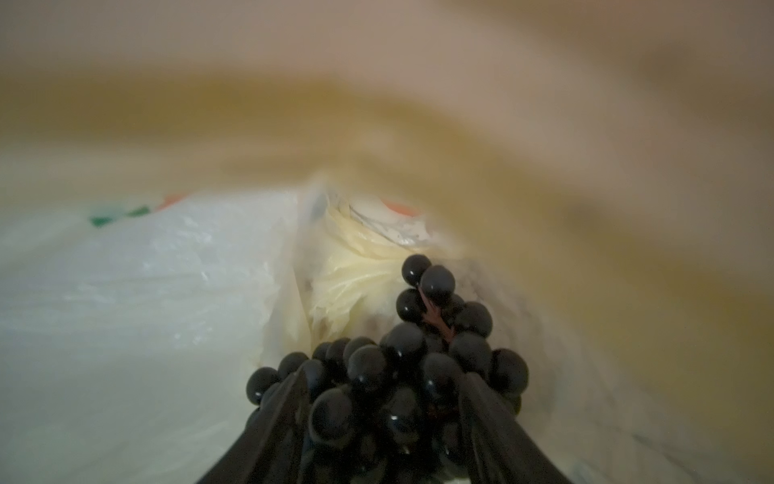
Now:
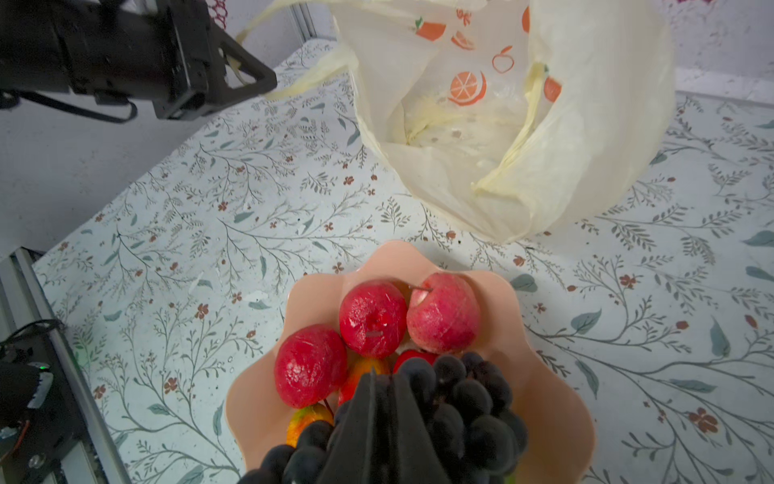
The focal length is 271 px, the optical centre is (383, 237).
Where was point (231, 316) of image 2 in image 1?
out of view
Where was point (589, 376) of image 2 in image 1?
out of view
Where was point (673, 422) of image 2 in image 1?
out of view
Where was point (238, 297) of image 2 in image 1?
out of view
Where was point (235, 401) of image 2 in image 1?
out of view
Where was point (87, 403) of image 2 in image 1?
out of view
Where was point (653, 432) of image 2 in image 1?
out of view
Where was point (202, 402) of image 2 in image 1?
out of view
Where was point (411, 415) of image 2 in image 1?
on the gripper
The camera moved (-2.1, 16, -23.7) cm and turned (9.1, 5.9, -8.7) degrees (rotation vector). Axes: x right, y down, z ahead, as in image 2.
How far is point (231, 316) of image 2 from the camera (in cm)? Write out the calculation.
Same point in image 1: out of view, so can't triangulate
Depth ≈ 32.9 cm
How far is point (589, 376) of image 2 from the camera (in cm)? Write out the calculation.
Same point in image 1: out of view, so can't triangulate
Depth ≈ 23.3 cm
